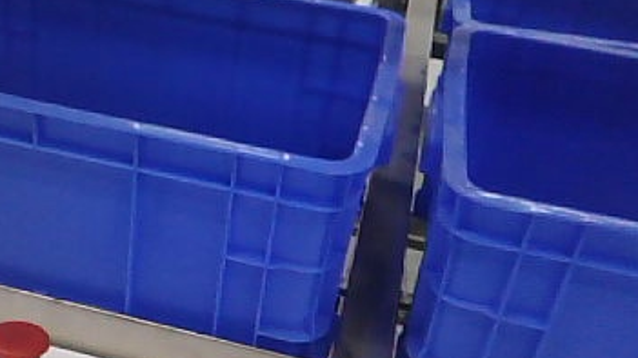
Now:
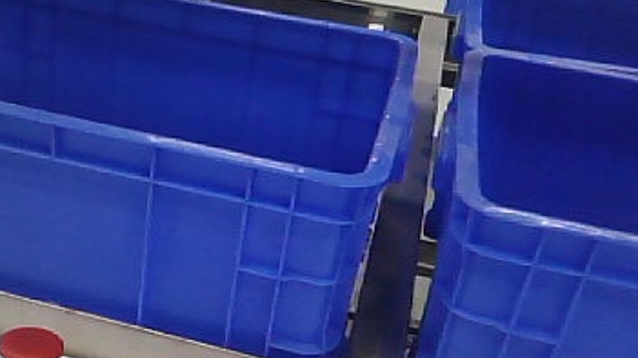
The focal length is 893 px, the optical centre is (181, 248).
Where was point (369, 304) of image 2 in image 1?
[358, 286]
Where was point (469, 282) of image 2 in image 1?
[458, 268]
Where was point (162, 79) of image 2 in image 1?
[147, 58]
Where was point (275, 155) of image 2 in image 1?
[263, 135]
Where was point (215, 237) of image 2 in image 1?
[201, 225]
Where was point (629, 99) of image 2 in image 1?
[619, 74]
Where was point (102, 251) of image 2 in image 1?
[88, 240]
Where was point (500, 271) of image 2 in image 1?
[489, 257]
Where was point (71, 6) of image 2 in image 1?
out of view
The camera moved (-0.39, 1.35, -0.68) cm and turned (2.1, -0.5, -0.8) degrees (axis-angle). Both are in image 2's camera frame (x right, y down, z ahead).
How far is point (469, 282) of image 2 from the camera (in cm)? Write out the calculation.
In image 1: (458, 268)
Lens distortion: small
Corrected for the turn = (458, 268) rotated by (-2.1, 0.5, 0.8) degrees = (466, 305)
Parallax in y = 305 − 282 = 23 px
Pixels from centre = 305 − 248 = 57 px
Depth = (focal length × move down − pixels from centre × move ahead) / parallax = (893 × 1.35 − 57 × (-0.68)) / 23 = (1205.55 − (-38.76)) / 23 = 1244.31 / 23 = 54.1 cm
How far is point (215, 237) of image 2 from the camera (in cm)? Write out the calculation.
In image 1: (201, 225)
Lens distortion: small
Corrected for the turn = (201, 225) rotated by (-2.1, 0.5, 0.8) degrees = (209, 258)
Parallax in y = 258 − 237 = 21 px
Pixels from centre = 258 − 248 = 10 px
Depth = (focal length × move down − pixels from centre × move ahead) / parallax = (893 × 1.35 − 10 × (-0.68)) / 21 = (1205.55 − (-6.8)) / 21 = 1212.35 / 21 = 57.7 cm
